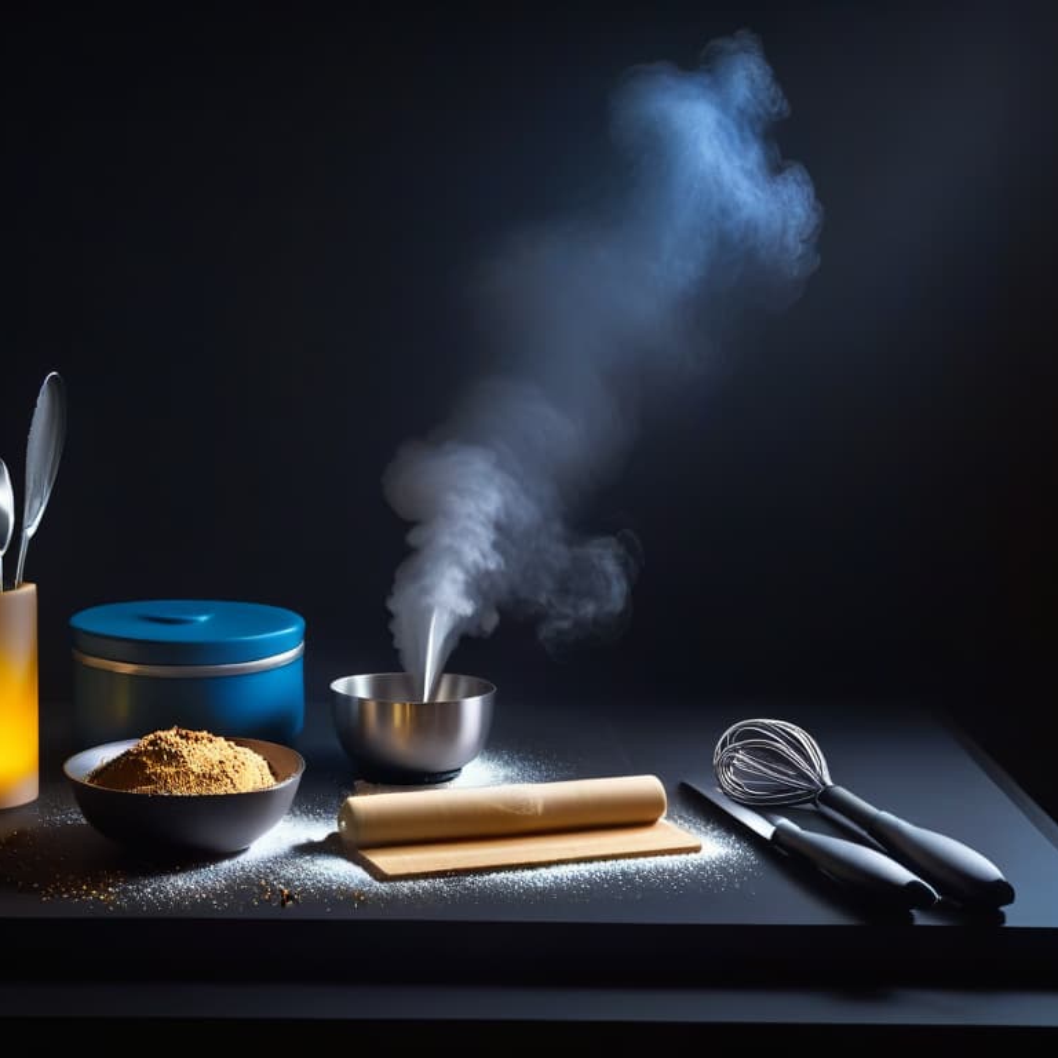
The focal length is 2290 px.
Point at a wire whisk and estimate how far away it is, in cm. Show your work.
Pixel: (810, 781)
Edges: (721, 737), (1011, 900)
Span in pixels = sqrt((1011 - 721)**2 + (900 - 737)**2) = 333 px
True span ~ 24.5 cm
Depth = focal length * true span / span in pixels = 2290 * 24.5 / 333 = 168.5 cm
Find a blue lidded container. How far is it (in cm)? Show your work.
Pixel: (188, 670)
Edges: (75, 667), (301, 670)
Span in pixels = sqrt((301 - 75)**2 + (670 - 667)**2) = 226 px
True span ~ 16.9 cm
Depth = focal length * true span / span in pixels = 2290 * 16.9 / 226 = 171.2 cm
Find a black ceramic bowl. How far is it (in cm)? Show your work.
Pixel: (185, 809)
Edges: (80, 806), (292, 803)
Span in pixels = sqrt((292 - 80)**2 + (806 - 803)**2) = 212 px
True span ~ 13.8 cm
Depth = focal length * true span / span in pixels = 2290 * 13.8 / 212 = 149.1 cm
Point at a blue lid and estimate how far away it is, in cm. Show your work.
Pixel: (185, 631)
Edges: (75, 631), (301, 631)
Span in pixels = 301 - 75 = 226 px
True span ~ 17.1 cm
Depth = focal length * true span / span in pixels = 2290 * 17.1 / 226 = 173.3 cm
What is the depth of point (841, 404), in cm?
201.4
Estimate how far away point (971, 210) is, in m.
1.992
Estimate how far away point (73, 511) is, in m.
2.003
